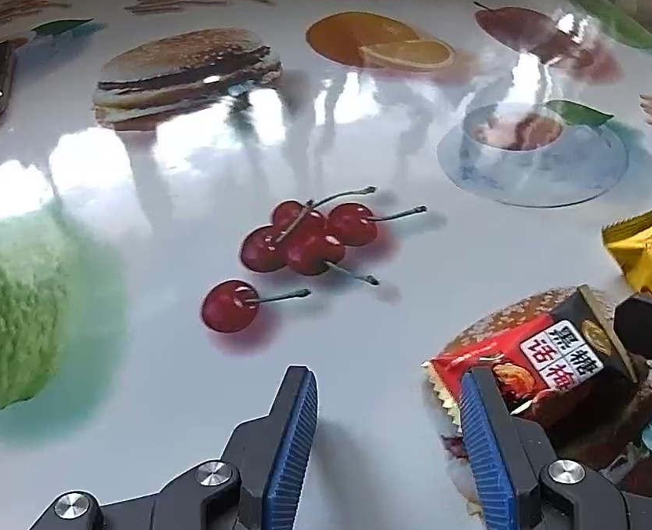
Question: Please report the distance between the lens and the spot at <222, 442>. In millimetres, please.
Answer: 123 mm

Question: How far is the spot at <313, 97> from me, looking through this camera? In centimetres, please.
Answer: 20.7 cm

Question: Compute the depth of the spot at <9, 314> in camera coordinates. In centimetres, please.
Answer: 13.9 cm

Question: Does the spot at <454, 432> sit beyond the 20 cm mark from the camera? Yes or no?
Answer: no

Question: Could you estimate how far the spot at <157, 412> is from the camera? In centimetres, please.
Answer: 12.7 cm

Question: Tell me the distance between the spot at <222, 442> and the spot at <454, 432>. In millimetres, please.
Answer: 65 mm

